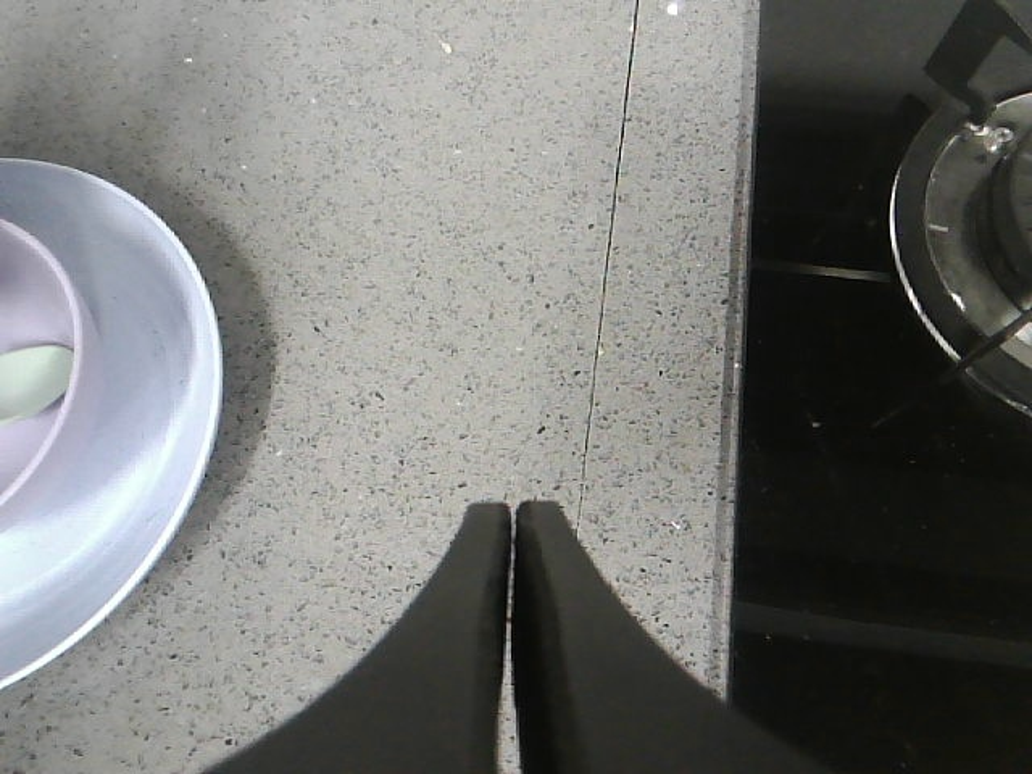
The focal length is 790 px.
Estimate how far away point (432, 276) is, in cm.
35.4
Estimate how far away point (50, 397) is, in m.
0.320
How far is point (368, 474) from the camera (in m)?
0.322
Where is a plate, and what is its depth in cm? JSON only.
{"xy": [147, 405], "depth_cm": 32.7}
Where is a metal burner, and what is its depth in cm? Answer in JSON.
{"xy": [976, 242], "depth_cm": 33.3}
